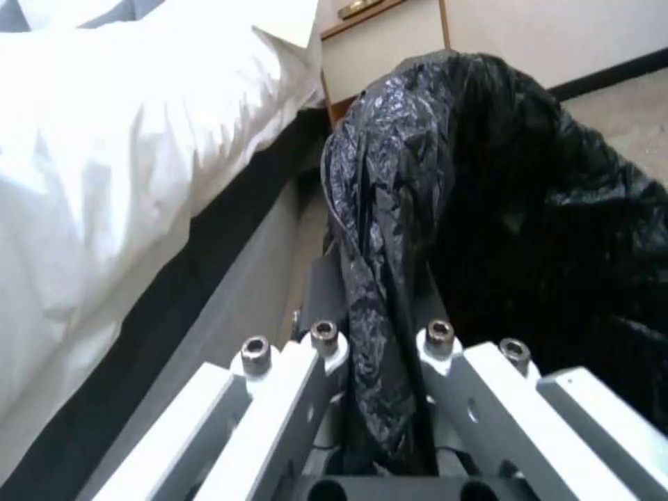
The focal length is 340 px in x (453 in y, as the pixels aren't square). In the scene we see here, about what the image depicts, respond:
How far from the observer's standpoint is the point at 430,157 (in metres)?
0.11

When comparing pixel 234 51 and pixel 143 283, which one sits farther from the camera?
pixel 234 51

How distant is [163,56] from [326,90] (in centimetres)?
62.9

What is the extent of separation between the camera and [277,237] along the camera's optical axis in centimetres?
86.2

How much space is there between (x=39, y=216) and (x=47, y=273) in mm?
41

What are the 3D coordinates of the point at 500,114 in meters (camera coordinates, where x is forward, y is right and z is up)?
(0.151, 0.073, 0.046)

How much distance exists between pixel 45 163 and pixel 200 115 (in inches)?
9.74

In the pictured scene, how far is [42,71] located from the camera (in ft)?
1.19

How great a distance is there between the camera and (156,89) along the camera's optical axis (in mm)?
479

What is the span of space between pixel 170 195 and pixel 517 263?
43.8cm

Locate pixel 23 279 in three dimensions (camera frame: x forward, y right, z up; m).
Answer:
(0.302, -0.283, -0.018)

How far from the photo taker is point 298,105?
92.8cm

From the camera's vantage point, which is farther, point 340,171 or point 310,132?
point 310,132

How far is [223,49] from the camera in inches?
26.36

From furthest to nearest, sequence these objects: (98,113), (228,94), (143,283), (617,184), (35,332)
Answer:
(228,94) > (143,283) > (98,113) > (35,332) > (617,184)

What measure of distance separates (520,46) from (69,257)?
53.56 inches

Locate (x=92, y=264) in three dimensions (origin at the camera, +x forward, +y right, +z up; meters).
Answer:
(0.364, -0.265, -0.009)

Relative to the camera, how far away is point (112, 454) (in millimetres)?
406

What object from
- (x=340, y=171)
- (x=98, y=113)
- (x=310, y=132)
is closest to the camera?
(x=340, y=171)

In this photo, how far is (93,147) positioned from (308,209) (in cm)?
93.6

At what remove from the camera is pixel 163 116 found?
0.47 metres

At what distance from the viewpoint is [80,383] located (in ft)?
1.19

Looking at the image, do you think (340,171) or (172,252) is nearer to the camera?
(340,171)
